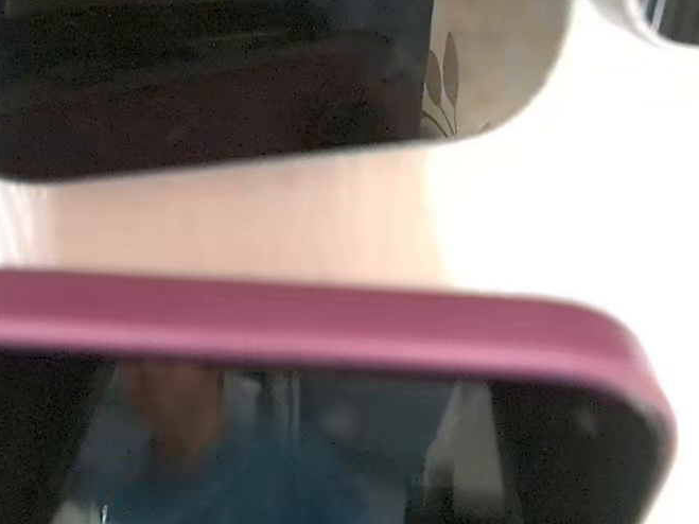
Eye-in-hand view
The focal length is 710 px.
Q1. Depth-wise, the spot at (284, 258) or the spot at (347, 1): which comes first?
A1. The spot at (347, 1) is closer to the camera.

Q2. Distance from the spot at (347, 1) to the spot at (221, 151)? (Unit: cm)
A2. 2.0 centimetres

Q3. Can you tell how far the spot at (221, 151) is from the camera? (Unit: cm)
A3. Close to 7.8 centimetres.

Q4. Now determine: the spot at (597, 281) or the spot at (591, 52), which is farther from the camera?
A4. The more distant is the spot at (597, 281).

Q5. Say the depth of the spot at (356, 115). (Unit: cm)
A5. Looks like 8.0 centimetres.

